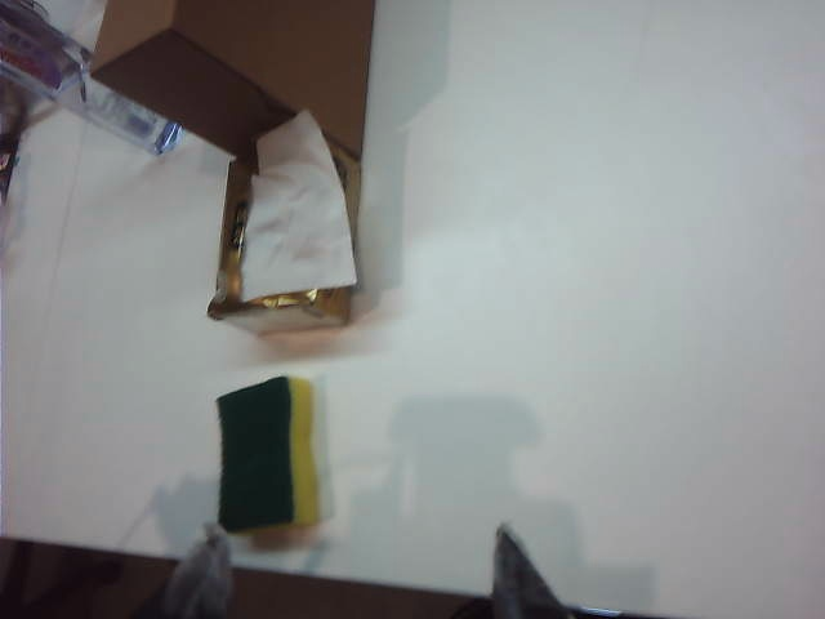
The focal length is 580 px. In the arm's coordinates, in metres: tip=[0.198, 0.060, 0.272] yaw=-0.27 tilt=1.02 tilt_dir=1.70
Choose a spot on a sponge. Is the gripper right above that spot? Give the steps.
Sponge: at (268, 451)
Spot straight below the gripper: (672, 535)
Gap right in the image: about -0.255 m
Gap up in the image: about 0.048 m
Image right, in the arm's axes = (cos(yaw), sin(yaw)) = (cos(-0.27), sin(-0.27)) = (0.964, -0.267)
Image up, in the arm's axes = (-sin(yaw), cos(yaw)) = (0.267, 0.964)
Move = gap right * image right + gap up * image up = -0.255 * (0.964, -0.267) + 0.048 * (0.267, 0.964) = (-0.233, 0.114) m
Target = tip + move = (0.198, 0.060) + (-0.233, 0.114) = (-0.035, 0.174) m
Distance to move = sqrt((-0.233)^2 + 0.114^2) = 0.259 m
Lined up (within 0.02 m)? 0.259 >= 0.02, so no
